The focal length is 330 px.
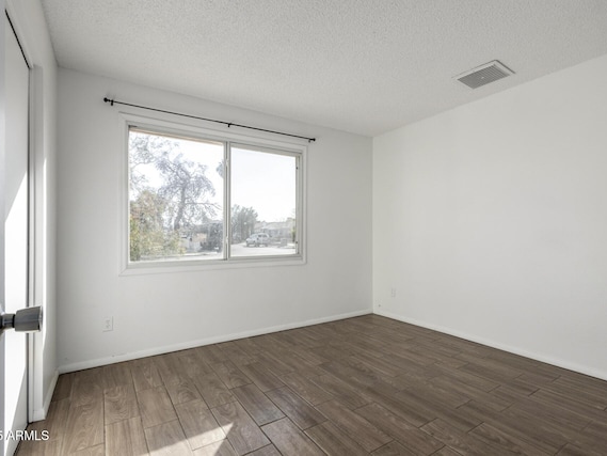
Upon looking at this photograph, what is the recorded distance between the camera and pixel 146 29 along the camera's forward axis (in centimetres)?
236

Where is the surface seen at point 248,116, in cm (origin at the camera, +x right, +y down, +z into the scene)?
(-63, -127, 377)

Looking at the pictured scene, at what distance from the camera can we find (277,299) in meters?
3.94

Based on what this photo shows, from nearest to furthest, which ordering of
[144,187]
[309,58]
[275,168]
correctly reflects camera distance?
[309,58], [144,187], [275,168]

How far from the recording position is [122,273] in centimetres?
305

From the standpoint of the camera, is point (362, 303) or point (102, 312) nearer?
point (102, 312)

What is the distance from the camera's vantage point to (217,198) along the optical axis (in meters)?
3.61

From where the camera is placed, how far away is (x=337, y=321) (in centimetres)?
430

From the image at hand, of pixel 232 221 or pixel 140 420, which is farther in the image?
pixel 232 221

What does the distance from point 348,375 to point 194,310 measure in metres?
1.69

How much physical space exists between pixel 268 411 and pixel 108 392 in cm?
124

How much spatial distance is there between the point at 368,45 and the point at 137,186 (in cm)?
243

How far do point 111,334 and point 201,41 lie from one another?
260cm

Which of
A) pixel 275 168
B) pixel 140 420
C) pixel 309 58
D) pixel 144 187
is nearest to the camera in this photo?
pixel 140 420

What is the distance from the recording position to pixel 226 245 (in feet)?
11.9

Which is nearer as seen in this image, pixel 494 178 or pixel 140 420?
pixel 140 420

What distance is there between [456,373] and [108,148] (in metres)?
3.62

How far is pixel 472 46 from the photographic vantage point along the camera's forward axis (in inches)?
97.4

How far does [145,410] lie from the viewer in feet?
7.26

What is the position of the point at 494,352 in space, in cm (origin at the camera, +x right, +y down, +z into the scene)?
(188, 123, 314)

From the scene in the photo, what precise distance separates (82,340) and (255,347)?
151 centimetres

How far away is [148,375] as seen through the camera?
2.74 meters

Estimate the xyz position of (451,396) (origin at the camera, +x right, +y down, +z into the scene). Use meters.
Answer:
(1.08, 1.22, 2.32)
